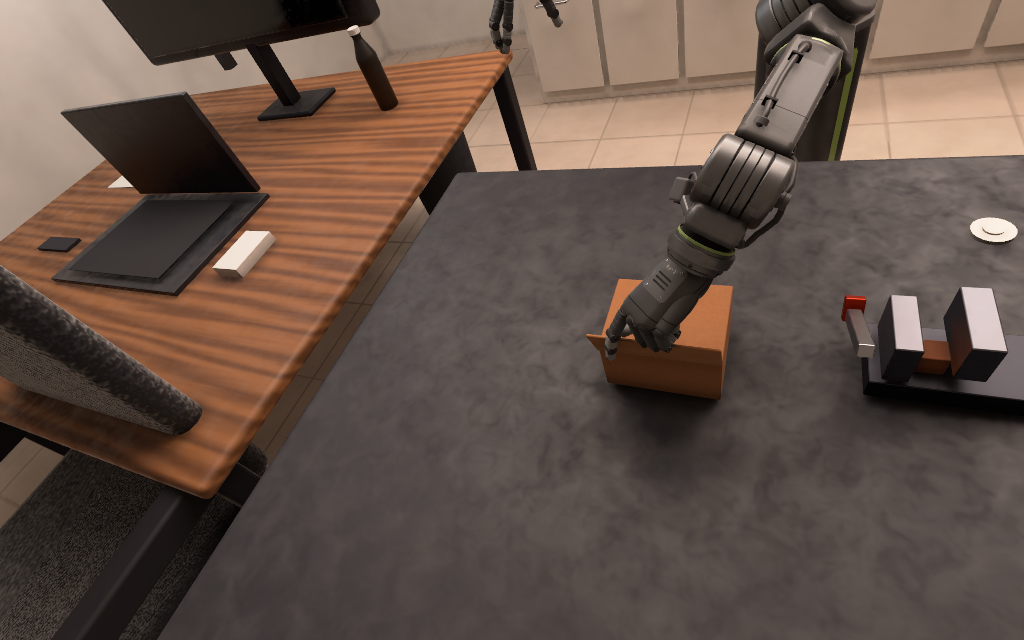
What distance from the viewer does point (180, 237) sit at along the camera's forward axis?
56.26 inches

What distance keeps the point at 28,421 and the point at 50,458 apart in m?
1.443

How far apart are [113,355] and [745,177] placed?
3.168ft

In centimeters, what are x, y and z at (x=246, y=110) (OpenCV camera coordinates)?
(-108.6, -85.7, 206.7)

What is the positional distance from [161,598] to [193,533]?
12.2 cm

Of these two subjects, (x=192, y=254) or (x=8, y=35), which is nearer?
(x=192, y=254)

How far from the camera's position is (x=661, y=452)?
0.633m

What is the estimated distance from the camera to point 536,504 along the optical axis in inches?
24.98

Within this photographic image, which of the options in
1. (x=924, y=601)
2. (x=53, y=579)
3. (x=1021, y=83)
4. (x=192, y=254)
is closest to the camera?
(x=924, y=601)

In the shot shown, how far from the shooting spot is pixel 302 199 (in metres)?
1.436

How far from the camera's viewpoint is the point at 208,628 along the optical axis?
0.650 m

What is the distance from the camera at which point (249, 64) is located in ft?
10.370

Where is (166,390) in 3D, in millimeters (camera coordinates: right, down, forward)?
(-628, 128, 918)

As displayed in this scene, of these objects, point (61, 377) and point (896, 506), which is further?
point (61, 377)

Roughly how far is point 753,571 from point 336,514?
527 millimetres

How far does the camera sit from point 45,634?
0.998 meters

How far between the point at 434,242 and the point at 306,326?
1.066 ft

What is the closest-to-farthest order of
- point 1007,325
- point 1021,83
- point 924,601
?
point 924,601 → point 1007,325 → point 1021,83

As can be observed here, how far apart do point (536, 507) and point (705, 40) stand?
252.6 cm

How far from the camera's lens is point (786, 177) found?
16.69 inches

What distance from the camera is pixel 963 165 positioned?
0.791 meters

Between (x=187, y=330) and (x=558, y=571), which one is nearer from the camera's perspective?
(x=558, y=571)

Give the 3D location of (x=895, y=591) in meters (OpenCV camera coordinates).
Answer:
(0.367, 0.260, 0.484)
